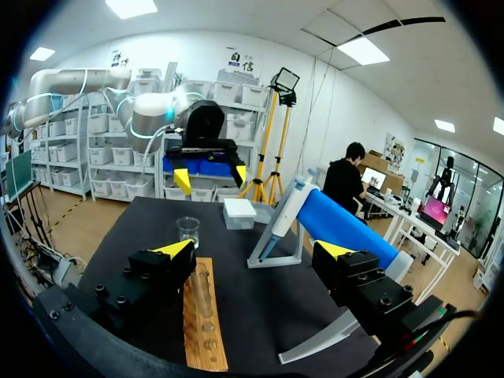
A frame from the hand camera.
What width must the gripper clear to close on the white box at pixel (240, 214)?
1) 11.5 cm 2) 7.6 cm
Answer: 1
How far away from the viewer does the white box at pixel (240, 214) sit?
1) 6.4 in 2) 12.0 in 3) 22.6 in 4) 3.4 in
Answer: 3
